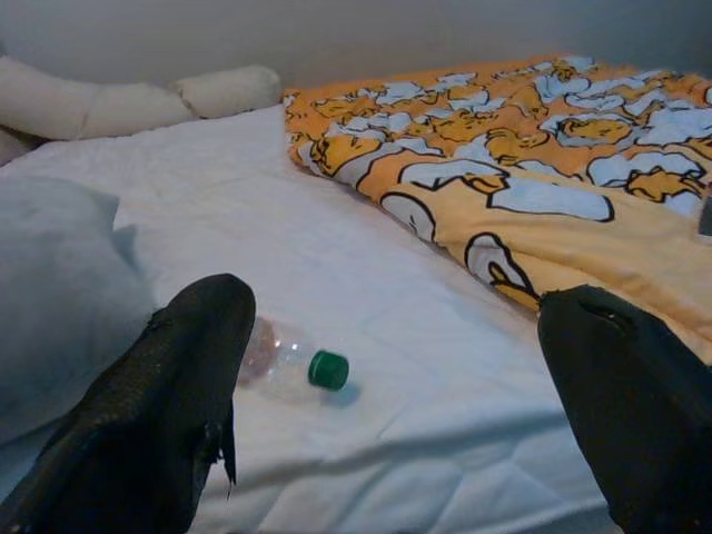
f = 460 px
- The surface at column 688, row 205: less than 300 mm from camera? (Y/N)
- N
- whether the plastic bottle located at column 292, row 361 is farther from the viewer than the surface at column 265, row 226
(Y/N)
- N
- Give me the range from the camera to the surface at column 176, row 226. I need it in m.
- 0.699 m
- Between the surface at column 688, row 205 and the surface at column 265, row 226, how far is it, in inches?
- 20.9 in
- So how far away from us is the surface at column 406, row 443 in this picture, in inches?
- 13.6 in
